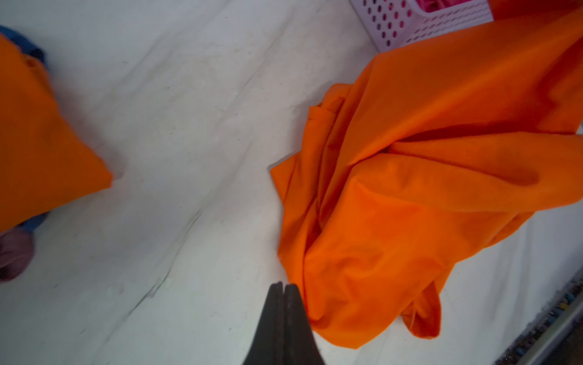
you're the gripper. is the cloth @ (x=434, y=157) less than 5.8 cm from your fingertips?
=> no
